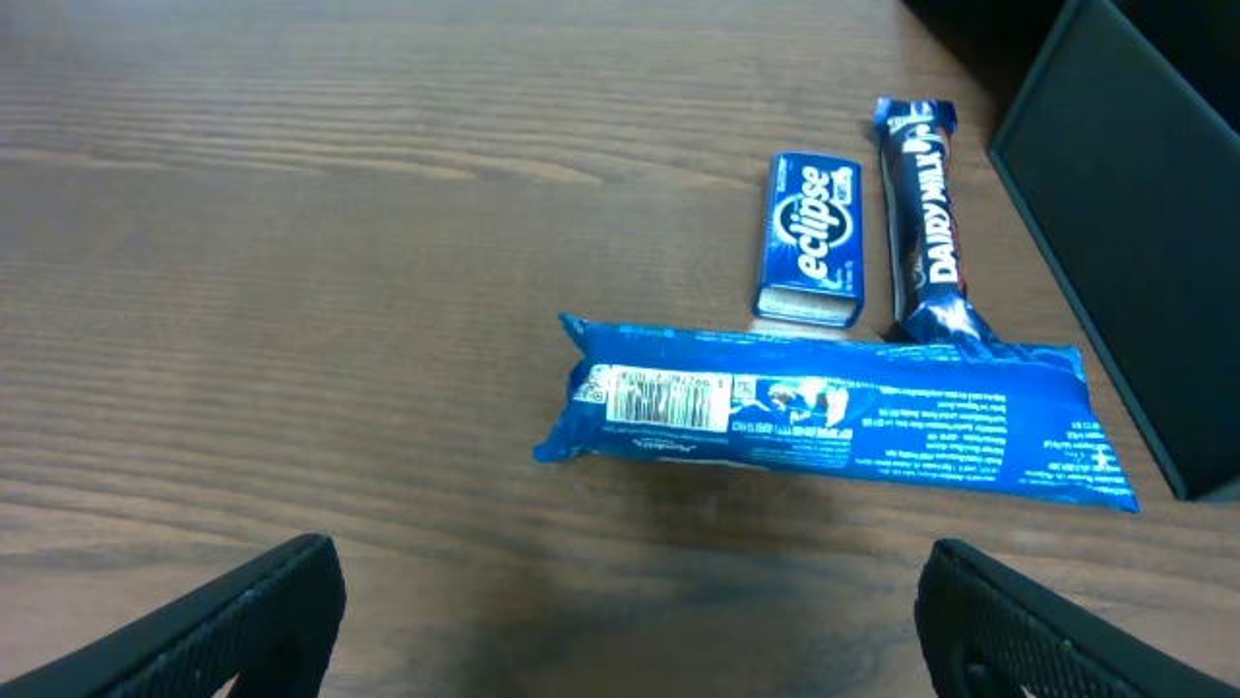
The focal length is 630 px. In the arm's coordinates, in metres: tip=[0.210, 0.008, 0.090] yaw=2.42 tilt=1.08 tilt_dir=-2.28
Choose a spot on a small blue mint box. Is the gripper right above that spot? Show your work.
Small blue mint box: pixel (814, 237)
Going straight down, the gripper lands at: (625, 680)
Error right in the picture ≈ 0.072 m
Error up in the picture ≈ 0.151 m
Picture right, in the arm's axes = (cos(yaw), sin(yaw)) = (cos(2.42), sin(2.42)) = (-0.751, 0.661)
Picture up, in the arm's axes = (-sin(yaw), cos(yaw)) = (-0.661, -0.751)
Move = error right × picture right + error up × picture up = 0.072 × (-0.751, 0.661) + 0.151 × (-0.661, -0.751) = (-0.154, -0.066) m
Goal = tip + move = (0.210, 0.008) + (-0.154, -0.066) = (0.056, -0.058) m
Distance to move = √((-0.154)² + (-0.066)²) = 0.168 m
Lined up (within 0.02 m)? 0.168 ≥ 0.02, so no
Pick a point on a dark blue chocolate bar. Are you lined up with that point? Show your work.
Dark blue chocolate bar: pixel (927, 222)
Going straight down, the gripper lands at: (625, 680)
Error right in the picture ≈ 0.114 m
Error up in the picture ≈ 0.152 m
Picture right, in the arm's axes = (cos(yaw), sin(yaw)) = (cos(2.42), sin(2.42)) = (-0.751, 0.661)
Picture up, in the arm's axes = (-sin(yaw), cos(yaw)) = (-0.661, -0.751)
Move = error right × picture right + error up × picture up = 0.114 × (-0.751, 0.661) + 0.152 × (-0.661, -0.751) = (-0.186, -0.039) m
Goal = tip + move = (0.210, 0.008) + (-0.186, -0.039) = (0.024, -0.031) m
Distance to move = √((-0.186)² + (-0.039)²) = 0.190 m
Lined up (within 0.02 m)? 0.190 ≥ 0.02, so no
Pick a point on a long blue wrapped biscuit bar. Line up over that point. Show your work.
Long blue wrapped biscuit bar: pixel (834, 419)
Going straight down, the gripper lands at: (625, 680)
Error right in the picture ≈ 0.060 m
Error up in the picture ≈ 0.063 m
Picture right, in the arm's axes = (cos(yaw), sin(yaw)) = (cos(2.42), sin(2.42)) = (-0.751, 0.661)
Picture up, in the arm's axes = (-sin(yaw), cos(yaw)) = (-0.661, -0.751)
Move = error right × picture right + error up × picture up = 0.060 × (-0.751, 0.661) + 0.063 × (-0.661, -0.751) = (-0.087, -0.008) m
Goal = tip + move = (0.210, 0.008) + (-0.087, -0.008) = (0.123, 0.000) m
Distance to move = √((-0.087)² + (-0.008)²) = 0.087 m
Lined up before the move (within 0.02 m)? 0.087 ≥ 0.02, so no
